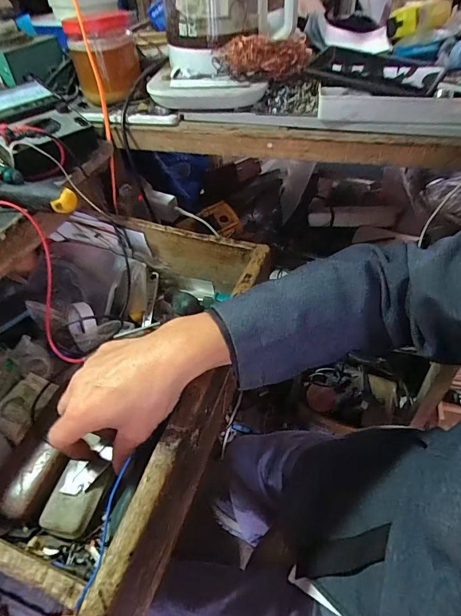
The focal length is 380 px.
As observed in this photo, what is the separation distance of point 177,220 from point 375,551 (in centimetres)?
53.1

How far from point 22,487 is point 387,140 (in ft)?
1.781

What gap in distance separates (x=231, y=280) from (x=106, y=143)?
0.245 meters

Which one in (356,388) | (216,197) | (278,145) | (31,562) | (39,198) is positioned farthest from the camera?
(216,197)

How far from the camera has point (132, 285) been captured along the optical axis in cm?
52.0

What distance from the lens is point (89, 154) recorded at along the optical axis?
493 mm

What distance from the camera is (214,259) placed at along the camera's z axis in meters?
0.522

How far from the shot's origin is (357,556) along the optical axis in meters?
0.373

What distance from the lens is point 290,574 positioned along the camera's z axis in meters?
0.430

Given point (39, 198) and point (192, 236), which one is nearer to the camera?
point (39, 198)

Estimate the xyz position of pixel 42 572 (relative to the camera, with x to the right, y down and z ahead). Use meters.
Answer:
(-0.133, 0.186, 0.269)

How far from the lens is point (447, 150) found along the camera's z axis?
436mm

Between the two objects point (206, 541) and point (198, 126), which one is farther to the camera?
point (206, 541)

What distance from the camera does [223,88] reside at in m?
0.504

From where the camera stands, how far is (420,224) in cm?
75.9

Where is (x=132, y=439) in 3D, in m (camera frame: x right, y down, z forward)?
(-0.083, 0.111, 0.321)

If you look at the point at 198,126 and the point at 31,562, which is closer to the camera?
the point at 31,562

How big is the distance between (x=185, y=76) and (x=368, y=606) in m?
0.636

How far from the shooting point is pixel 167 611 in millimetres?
420

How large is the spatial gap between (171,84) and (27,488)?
1.699ft

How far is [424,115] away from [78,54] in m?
0.452

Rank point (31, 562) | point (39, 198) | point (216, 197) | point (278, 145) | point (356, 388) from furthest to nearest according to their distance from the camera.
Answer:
point (216, 197), point (356, 388), point (278, 145), point (39, 198), point (31, 562)

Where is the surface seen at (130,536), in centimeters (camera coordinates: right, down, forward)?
(-7.3, 16.5, 27.6)
